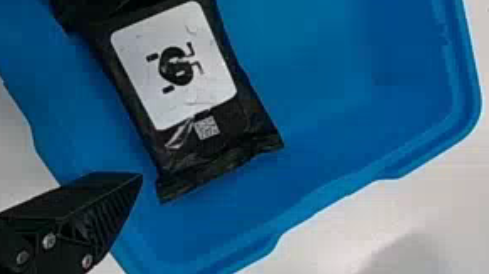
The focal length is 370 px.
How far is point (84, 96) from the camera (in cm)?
22.8
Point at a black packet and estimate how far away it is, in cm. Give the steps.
Pixel: (160, 44)
Edge pixels: (126, 105), (233, 53)
Size in pixels = √((233 - 126)² + (105 - 53)²) = 119 px
Actual size ≈ 7.3 cm
Depth = focal length · actual size / size in pixels = 370 · 7.3 / 119 = 22.7 cm
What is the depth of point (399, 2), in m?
0.24
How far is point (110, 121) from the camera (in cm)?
23.7
